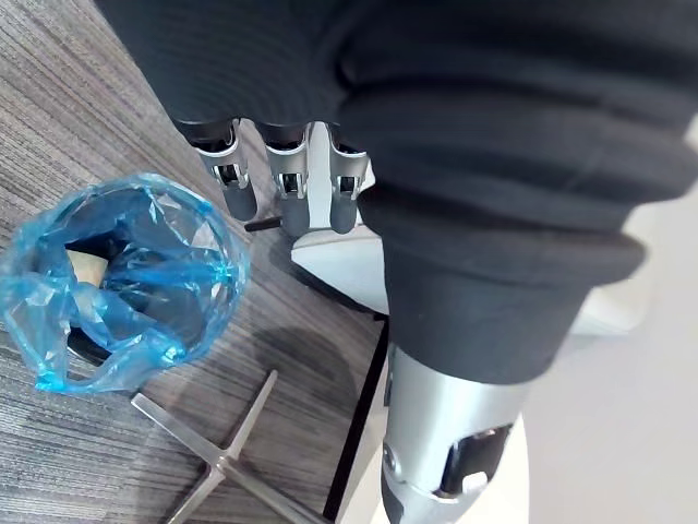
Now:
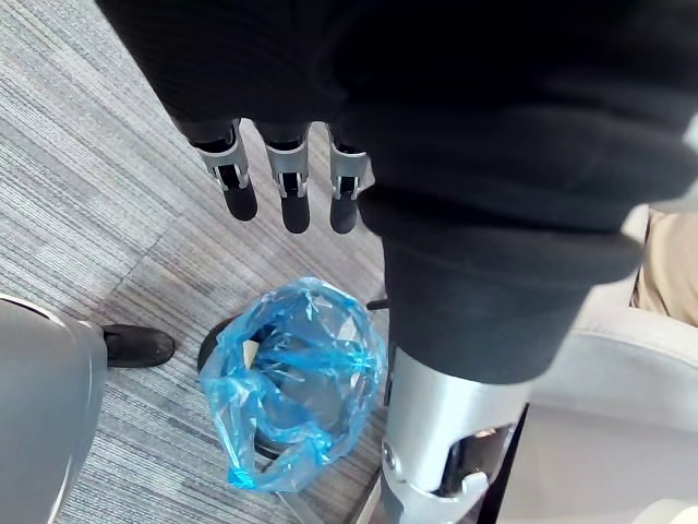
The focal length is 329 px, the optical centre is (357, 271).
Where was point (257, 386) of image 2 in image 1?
[74, 289]
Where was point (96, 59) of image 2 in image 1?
out of view
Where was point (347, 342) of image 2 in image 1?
[205, 251]
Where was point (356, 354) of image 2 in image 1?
[215, 263]
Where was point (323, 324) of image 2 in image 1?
[172, 228]
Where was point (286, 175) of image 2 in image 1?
on the gripper
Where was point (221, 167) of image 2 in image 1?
on the gripper
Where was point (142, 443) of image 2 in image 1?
out of view
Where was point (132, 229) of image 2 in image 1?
out of view
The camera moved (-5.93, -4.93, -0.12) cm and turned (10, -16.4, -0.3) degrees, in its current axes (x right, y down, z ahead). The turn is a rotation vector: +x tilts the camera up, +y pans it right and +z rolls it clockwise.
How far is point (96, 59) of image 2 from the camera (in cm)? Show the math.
Match in image 1: out of view, so can't triangulate
Depth: about 53.1 cm
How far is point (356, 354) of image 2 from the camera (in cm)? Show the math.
Match in image 1: (215, 263)
Lens distortion: small
Corrected for the turn = (215, 263) rotated by (-10, 16.4, 0.3) degrees = (316, 319)
Shift in x = 316 - 356 = -40 px
Pixels from centre = 316 - 357 = -41 px
Depth = (focal length * move right - pixels from centre * move ahead) / shift = (329 * (-5.93) - (-41) * (-0.12)) / (-40) = (-1950.97 - 4.92) / (-40) = -1955.89 / (-40) = 48.9 cm
